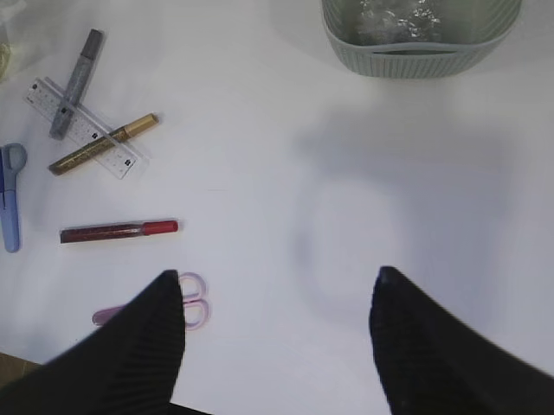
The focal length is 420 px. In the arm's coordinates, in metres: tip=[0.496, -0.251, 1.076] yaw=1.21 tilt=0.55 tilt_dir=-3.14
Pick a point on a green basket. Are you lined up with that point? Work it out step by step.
Green basket: pixel (476, 25)
Spot straight below the gripper: (333, 241)
Offset right in the picture ~ 0.131 m
Offset up in the picture ~ 0.194 m
Picture right, in the arm's axes = (cos(yaw), sin(yaw)) = (cos(1.21), sin(1.21)) = (0.353, 0.936)
Picture up, in the arm's axes = (-sin(yaw), cos(yaw)) = (-0.936, 0.353)
Move = offset right * picture right + offset up * picture up = 0.131 * (0.353, 0.936) + 0.194 * (-0.936, 0.353) = (-0.135, 0.191) m
Target = tip + move = (0.496, -0.251) + (-0.135, 0.191) = (0.361, -0.060) m
Distance to move = sqrt((-0.135)**2 + 0.191**2) = 0.234 m
Lined up (within 0.02 m)? 0.234 >= 0.02, so no
